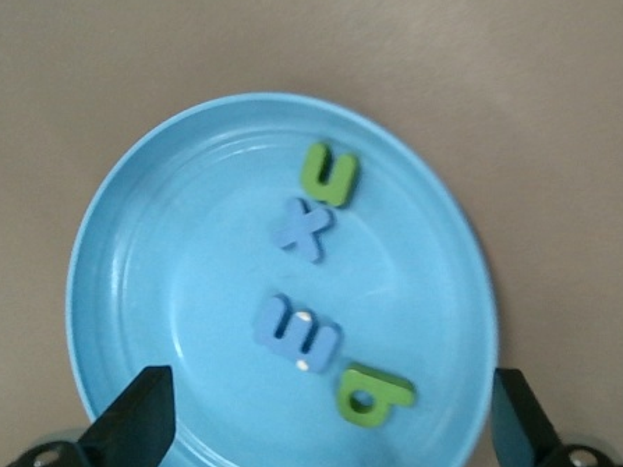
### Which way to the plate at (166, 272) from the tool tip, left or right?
Left.

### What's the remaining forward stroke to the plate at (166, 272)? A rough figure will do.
I'd say 10 cm.

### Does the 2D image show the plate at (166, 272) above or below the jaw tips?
In the 2D image, the plate at (166, 272) is above the jaw tips.

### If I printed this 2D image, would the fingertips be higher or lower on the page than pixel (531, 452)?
The fingertips are higher in the 2D image.

